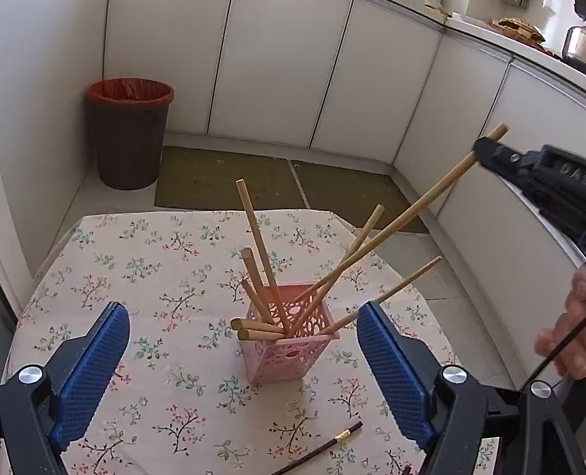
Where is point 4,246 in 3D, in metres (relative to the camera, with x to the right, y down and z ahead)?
(-0.338, 0.016, 0.291)

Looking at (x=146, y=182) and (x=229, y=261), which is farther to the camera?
(x=146, y=182)

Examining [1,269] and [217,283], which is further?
[217,283]

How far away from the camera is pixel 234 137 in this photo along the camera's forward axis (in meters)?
1.227

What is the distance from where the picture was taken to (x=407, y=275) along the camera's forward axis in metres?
1.030

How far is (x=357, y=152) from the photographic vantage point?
54.59 inches

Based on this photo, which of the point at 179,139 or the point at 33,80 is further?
the point at 179,139

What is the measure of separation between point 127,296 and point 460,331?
905 millimetres

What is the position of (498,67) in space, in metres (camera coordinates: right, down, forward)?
(0.688, -0.526, 0.839)

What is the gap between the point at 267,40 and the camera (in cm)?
98.8

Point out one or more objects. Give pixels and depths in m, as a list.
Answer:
- pink perforated holder (290, 343): 0.309 m
- red liner (129, 90): 0.922 m
- floral tablecloth (158, 277): 0.436 m

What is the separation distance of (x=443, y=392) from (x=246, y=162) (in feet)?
4.100

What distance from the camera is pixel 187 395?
32.9 cm

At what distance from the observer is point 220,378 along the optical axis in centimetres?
35.9

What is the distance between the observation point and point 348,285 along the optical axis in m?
0.538

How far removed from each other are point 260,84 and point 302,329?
3.193 ft

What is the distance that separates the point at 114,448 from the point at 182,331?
17.1 centimetres

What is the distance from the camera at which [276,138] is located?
1.265 meters
